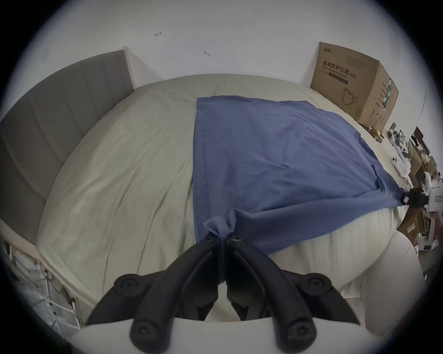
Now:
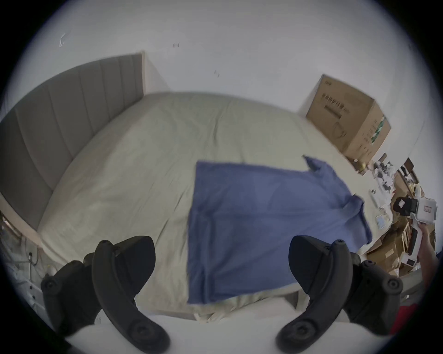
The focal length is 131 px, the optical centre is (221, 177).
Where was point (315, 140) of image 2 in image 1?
[326, 107]
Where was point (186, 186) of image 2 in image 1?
[181, 163]
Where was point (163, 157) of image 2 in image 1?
[153, 136]
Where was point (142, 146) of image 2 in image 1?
[130, 131]
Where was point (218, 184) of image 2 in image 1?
[226, 155]
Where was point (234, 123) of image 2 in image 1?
[235, 93]
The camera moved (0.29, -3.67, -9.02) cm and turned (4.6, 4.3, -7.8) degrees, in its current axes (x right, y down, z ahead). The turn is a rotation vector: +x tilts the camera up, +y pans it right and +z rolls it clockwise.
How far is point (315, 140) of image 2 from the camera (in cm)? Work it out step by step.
In image 1: (326, 107)
Lens distortion: too large to triangulate
Estimated depth ~ 66.1 cm
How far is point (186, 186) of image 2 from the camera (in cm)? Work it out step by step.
In image 1: (181, 163)
Lens distortion: small
Without the rotation = (181, 163) rotated by (-4.6, -4.3, 7.8) degrees = (172, 167)
Shift in y = 167 - 186 = -19 px
Pixels from centre = 167 - 177 = -10 px
Depth = (focal length * move down - pixels from centre * move ahead) / shift = (131 * (-3.67) - (-10) * (-9.02)) / (-19) = (-480.77 - 90.2) / (-19) = -570.97 / (-19) = 30.1 cm
